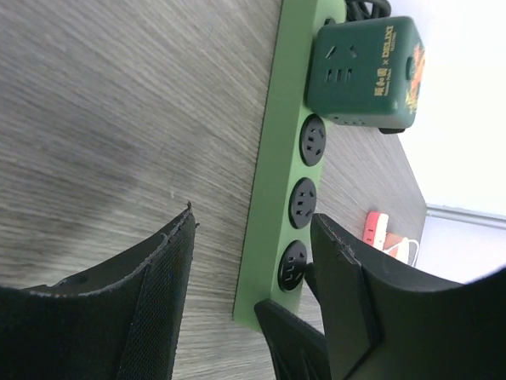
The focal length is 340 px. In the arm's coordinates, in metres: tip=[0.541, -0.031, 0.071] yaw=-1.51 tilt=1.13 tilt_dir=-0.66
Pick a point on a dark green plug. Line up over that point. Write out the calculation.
Dark green plug: at (368, 62)
Where the gripper would land: (175, 203)
Gap right in the picture ≈ 0.083 m
Gap up in the picture ≈ 0.078 m
Picture right, in the arm's axes = (cos(yaw), sin(yaw)) = (cos(-1.51), sin(-1.51)) = (0.061, -0.998)
Picture up, in the arm's axes = (-sin(yaw), cos(yaw)) = (0.998, 0.061)
Move = gap right · picture right + gap up · picture up = 0.083 · (0.061, -0.998) + 0.078 · (0.998, 0.061) = (0.083, -0.078) m
Target = tip + move = (0.541, -0.031) + (0.083, -0.078) = (0.624, -0.109) m
Distance to move = √(0.083² + (-0.078)²) = 0.114 m
Lined up to begin with (within 0.02 m)? 0.114 ≥ 0.02, so no
